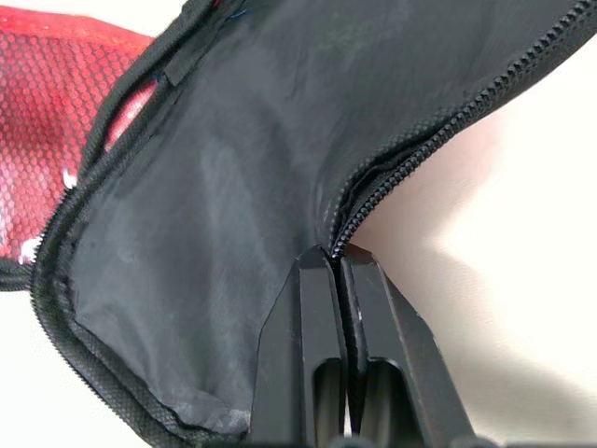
[request] In this picture, how far from the camera is point (193, 321)? Answer in cm. A rough figure will do.
[reply] About 11 centimetres.
[request] What's nearer the camera in this picture, point (518, 350) or point (154, 102)?
[reply] Point (518, 350).
[request] Give the depth of point (451, 270) relative to the camera. Answer in cm. A rough figure will do.
[reply] About 10 centimetres.
